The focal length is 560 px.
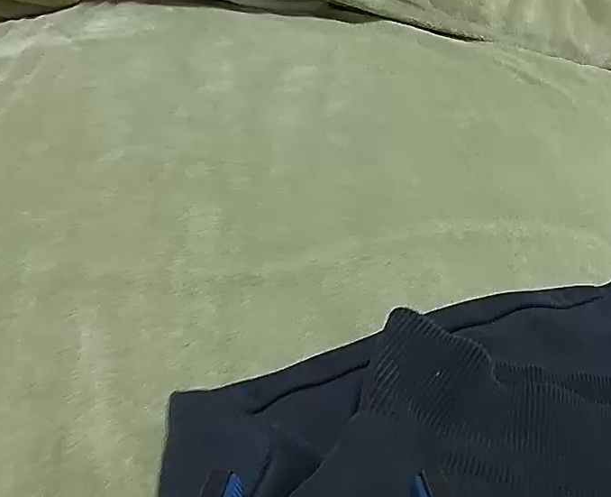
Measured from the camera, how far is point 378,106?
34.9 centimetres

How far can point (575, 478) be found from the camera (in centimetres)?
15.1

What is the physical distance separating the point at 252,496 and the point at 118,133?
235 mm

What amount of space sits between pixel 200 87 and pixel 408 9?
22.3cm

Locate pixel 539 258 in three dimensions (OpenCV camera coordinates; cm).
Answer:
(11.1, 0.2, 24.9)

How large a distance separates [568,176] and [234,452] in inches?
10.49

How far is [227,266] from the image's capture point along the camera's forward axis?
22.8 centimetres

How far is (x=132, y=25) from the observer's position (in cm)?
44.4

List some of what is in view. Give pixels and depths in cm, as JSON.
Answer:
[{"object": "green blanket", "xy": [65, 215], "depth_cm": 24.8}]

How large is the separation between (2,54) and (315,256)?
1.186 feet

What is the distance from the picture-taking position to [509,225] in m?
0.266

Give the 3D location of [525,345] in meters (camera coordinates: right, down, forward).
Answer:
(0.083, 0.035, 0.196)

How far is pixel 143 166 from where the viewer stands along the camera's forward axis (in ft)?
0.917

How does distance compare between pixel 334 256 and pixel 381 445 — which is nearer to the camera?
pixel 381 445

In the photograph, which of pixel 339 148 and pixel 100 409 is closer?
pixel 100 409

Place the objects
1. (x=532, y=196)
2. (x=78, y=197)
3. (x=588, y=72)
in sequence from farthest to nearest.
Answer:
(x=588, y=72)
(x=532, y=196)
(x=78, y=197)

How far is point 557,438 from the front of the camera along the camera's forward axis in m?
0.163

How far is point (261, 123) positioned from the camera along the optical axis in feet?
1.046
